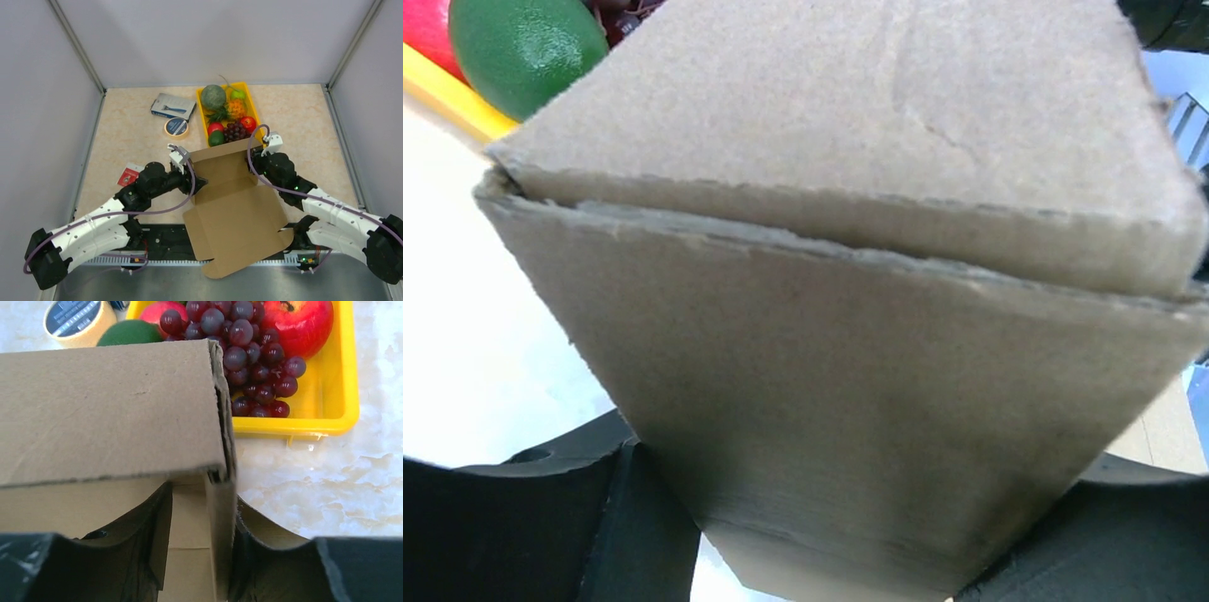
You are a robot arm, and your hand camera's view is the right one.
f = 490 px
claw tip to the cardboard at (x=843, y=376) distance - 0.093 m
